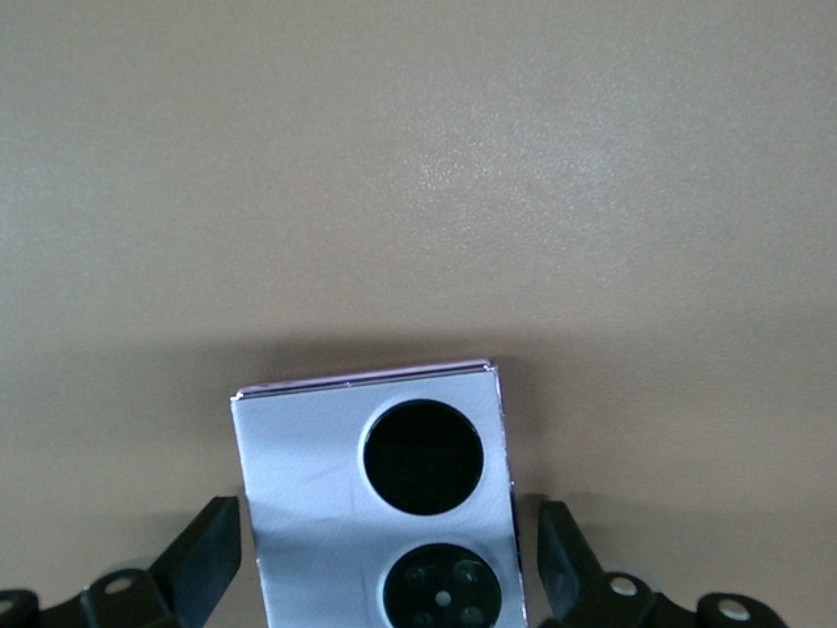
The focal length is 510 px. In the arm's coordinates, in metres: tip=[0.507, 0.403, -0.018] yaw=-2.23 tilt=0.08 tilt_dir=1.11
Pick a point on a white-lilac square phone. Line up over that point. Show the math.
White-lilac square phone: at (373, 486)
Spot straight below the gripper: (390, 511)
Offset right in the image ≈ 0.001 m
Offset up in the image ≈ 0.023 m
Image right, in the arm's axes = (cos(yaw), sin(yaw)) = (cos(-2.23), sin(-2.23)) = (-0.612, -0.790)
Image up, in the arm's axes = (-sin(yaw), cos(yaw)) = (0.790, -0.612)
Move = offset right · image right + offset up · image up = 0.001 · (-0.612, -0.790) + 0.023 · (0.790, -0.612) = (0.018, -0.015) m
New position = tip + move = (0.507, 0.403) + (0.018, -0.015) = (0.525, 0.388) m
Distance to move = √(0.018² + (-0.015)²) = 0.023 m
Lined up already (within 0.02 m)? 0.023 ≥ 0.02, so no
